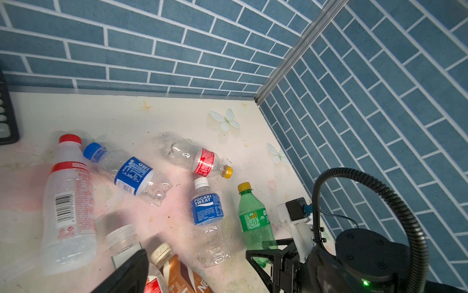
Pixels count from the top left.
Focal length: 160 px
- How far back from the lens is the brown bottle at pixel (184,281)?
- About 26.4 centimeters
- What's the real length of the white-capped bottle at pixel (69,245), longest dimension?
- About 20.7 centimeters
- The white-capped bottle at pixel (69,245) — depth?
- About 20.9 centimeters
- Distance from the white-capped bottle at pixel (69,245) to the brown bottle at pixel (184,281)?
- About 16.5 centimeters
